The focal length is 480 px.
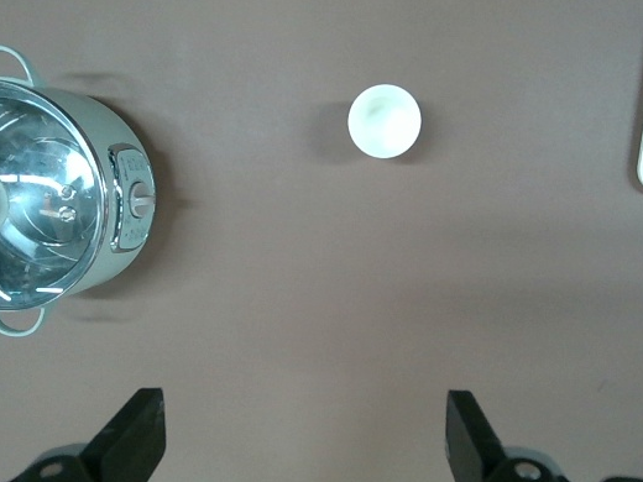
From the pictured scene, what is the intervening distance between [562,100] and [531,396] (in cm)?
38.1

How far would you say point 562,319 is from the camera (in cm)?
60.7

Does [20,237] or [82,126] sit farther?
[20,237]

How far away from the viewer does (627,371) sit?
24.04 inches

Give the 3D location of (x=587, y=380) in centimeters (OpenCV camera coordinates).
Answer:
(35.0, 18.3, 61.7)

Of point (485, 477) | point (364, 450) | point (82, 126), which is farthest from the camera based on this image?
point (364, 450)

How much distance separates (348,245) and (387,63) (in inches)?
9.03

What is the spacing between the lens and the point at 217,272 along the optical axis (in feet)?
2.090

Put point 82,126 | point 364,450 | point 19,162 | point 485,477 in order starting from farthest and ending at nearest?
point 364,450
point 19,162
point 82,126
point 485,477

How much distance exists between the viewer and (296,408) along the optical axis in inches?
25.93

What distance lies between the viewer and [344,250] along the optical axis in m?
0.618

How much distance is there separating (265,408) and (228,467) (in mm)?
108

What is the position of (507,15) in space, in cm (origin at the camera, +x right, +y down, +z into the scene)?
(22.1, -26.8, 55.5)

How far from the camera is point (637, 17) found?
54.3 centimetres

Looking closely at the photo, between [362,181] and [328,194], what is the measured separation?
0.047 m

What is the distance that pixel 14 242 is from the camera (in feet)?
1.858

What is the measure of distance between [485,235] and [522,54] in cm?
22.2

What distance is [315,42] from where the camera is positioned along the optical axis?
58.0cm

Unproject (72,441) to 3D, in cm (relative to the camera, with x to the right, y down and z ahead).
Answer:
(-35.7, 28.9, 69.7)

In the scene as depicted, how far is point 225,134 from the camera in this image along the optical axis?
0.607 meters

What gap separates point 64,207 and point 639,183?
69.1cm

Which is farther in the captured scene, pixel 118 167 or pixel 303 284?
pixel 303 284

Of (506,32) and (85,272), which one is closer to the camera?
(85,272)
